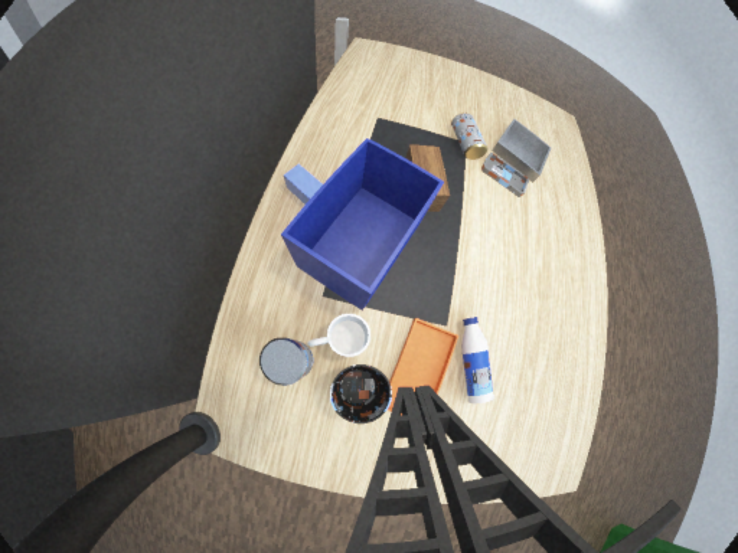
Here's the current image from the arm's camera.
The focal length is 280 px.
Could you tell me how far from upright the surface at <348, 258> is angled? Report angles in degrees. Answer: 90 deg
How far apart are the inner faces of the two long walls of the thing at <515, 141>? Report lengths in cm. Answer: 13.4 centimetres
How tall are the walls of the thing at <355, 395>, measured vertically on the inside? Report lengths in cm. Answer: 9.6 centimetres
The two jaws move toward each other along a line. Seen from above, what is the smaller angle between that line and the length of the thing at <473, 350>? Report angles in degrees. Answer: 84 deg
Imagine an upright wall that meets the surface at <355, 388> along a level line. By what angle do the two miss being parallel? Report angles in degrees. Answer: 90 deg
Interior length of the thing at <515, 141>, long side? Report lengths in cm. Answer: 14.9 centimetres
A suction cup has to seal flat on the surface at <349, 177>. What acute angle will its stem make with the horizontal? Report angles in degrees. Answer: 0 deg
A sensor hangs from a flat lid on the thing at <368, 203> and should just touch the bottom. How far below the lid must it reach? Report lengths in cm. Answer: 15.3 centimetres
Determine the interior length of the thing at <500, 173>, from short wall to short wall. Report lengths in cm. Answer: 11.9 centimetres
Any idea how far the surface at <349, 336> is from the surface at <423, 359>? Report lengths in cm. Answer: 14.8 centimetres
